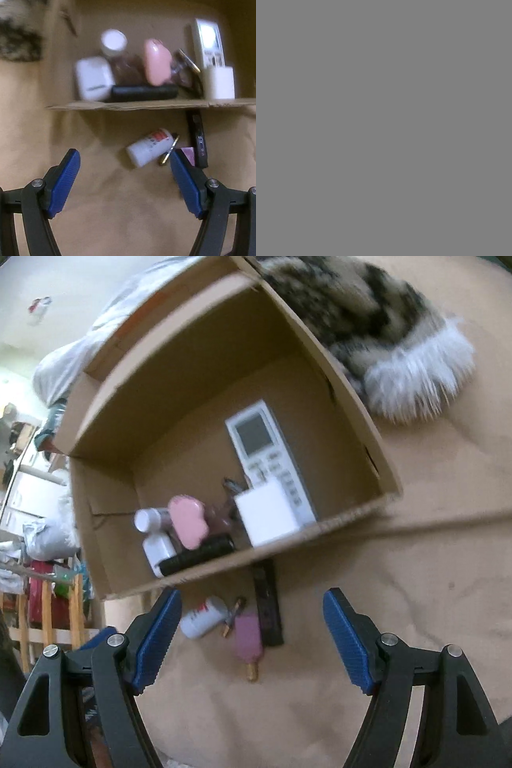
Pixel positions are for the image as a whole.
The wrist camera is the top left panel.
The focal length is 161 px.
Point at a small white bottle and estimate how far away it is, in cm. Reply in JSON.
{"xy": [149, 147], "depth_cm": 16.1}
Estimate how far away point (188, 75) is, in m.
0.212
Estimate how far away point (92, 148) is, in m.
0.174
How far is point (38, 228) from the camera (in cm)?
4.5
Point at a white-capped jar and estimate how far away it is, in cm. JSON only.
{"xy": [114, 41], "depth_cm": 15.8}
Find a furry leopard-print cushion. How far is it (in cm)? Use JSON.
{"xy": [10, 9], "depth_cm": 14.6}
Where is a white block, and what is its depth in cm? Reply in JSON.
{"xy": [219, 82], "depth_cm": 17.3}
